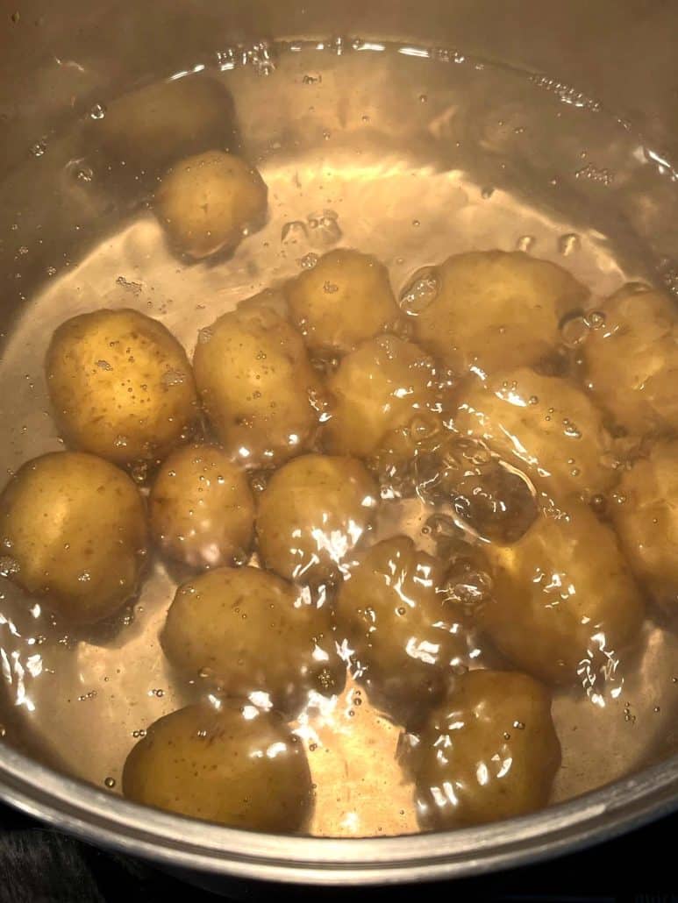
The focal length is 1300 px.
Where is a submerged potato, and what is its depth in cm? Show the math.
Position in the image: (224, 768)
Endpoints: (129, 753), (310, 782)
Apparent span = √((310 − 129)² + (782 − 753)²) = 183 px
True span ≈ 5.5 cm
Depth = focal length × true span / apparent span = 1300 × 5.5 / 183 = 39.1 cm
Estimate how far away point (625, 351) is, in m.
0.47
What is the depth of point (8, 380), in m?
0.52
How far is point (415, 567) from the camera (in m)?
0.43
